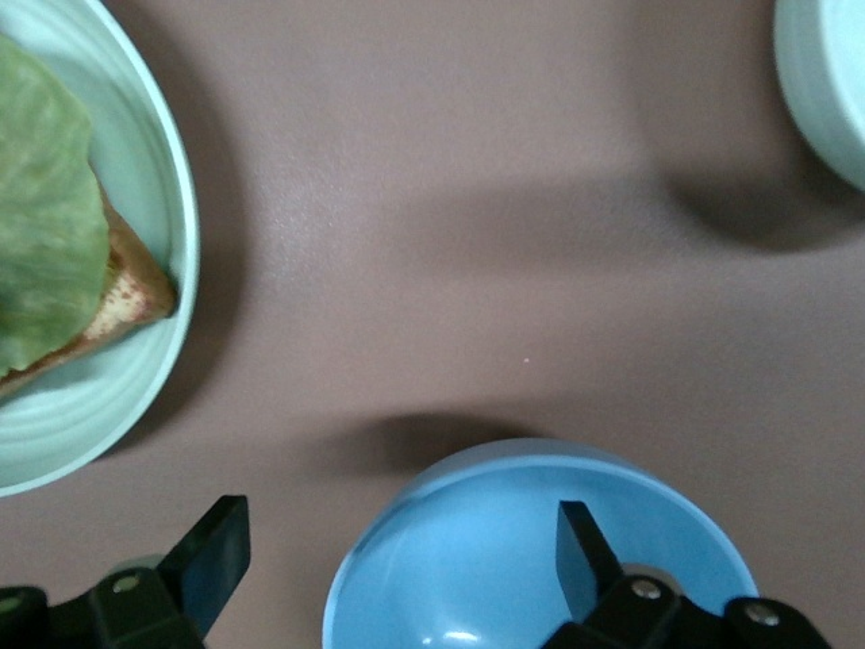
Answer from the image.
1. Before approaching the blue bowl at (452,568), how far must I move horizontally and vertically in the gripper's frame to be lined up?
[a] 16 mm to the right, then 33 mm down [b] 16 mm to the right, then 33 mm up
[a]
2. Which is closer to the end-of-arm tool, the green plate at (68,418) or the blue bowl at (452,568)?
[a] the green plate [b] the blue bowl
[b]
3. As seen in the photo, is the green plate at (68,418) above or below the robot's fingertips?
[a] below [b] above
[b]
